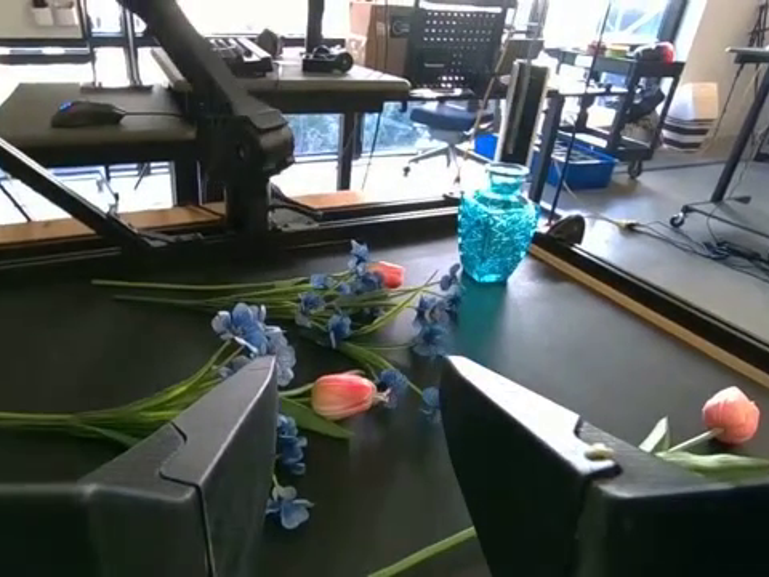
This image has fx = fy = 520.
Q: Suppose the long leaf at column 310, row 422 stays put and the bloom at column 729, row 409 is blown toward it. Would the bloom drift to the right in the photo?
A: No.
Q: Told to pick the object farther left in the photo, which should the robot choose: the long leaf or the bloom?
A: The long leaf.
